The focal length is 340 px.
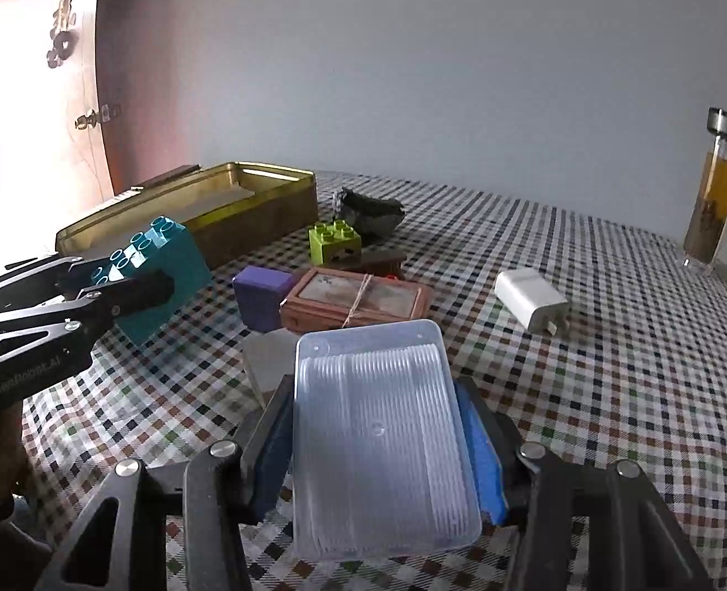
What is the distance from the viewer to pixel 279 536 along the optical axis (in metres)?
0.105

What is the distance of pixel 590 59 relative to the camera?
28.0 cm

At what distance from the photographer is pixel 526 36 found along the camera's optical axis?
0.306 m

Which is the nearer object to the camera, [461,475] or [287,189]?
[461,475]

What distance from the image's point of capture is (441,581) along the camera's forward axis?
0.087 metres

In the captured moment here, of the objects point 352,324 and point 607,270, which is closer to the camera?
point 352,324

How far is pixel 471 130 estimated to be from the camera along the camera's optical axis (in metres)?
0.417

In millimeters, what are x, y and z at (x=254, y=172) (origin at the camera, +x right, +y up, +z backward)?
(-145, 162, -415)

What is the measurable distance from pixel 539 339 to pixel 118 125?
3.695 feet

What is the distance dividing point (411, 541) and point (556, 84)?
1.584ft

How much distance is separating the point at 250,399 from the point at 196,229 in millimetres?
159

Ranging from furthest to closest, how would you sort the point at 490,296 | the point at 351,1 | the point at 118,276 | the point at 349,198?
the point at 351,1 > the point at 349,198 > the point at 490,296 > the point at 118,276

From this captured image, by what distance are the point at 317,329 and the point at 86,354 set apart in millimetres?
110

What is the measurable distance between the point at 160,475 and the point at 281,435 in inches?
1.43

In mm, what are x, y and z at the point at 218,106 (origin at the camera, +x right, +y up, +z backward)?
(-305, 392, -585)

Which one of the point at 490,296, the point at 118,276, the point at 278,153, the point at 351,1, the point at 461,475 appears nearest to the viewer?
the point at 461,475

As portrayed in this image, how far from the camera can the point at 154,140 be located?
2.365ft

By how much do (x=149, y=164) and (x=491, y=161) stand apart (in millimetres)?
880

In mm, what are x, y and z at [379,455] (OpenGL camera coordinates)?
(4, -46, -90)

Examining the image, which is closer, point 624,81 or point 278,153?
point 624,81

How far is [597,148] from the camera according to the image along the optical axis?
340mm

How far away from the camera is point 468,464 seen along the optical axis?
3.35 inches

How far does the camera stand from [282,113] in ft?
1.751
